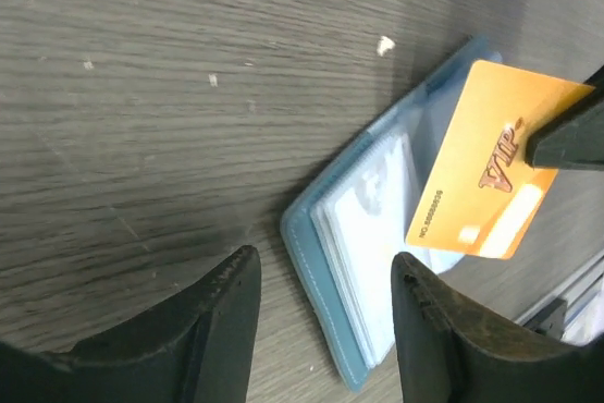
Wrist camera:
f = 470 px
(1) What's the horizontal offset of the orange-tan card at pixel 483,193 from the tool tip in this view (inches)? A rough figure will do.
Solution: 3 inches to the right
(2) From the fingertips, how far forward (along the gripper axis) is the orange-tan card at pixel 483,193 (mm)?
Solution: 50 millimetres
